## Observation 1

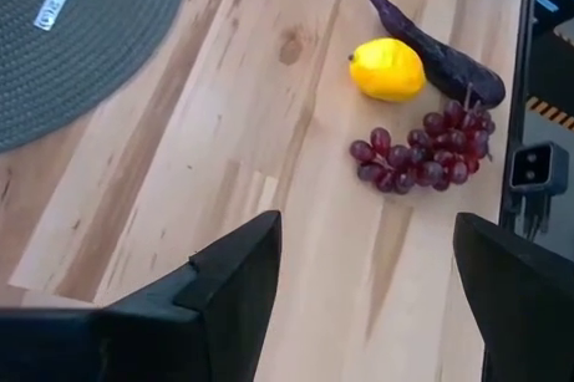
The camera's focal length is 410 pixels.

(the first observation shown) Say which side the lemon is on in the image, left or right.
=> right
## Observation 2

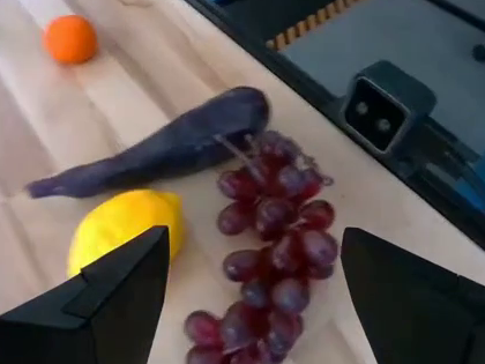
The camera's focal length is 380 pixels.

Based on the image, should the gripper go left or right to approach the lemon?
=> left
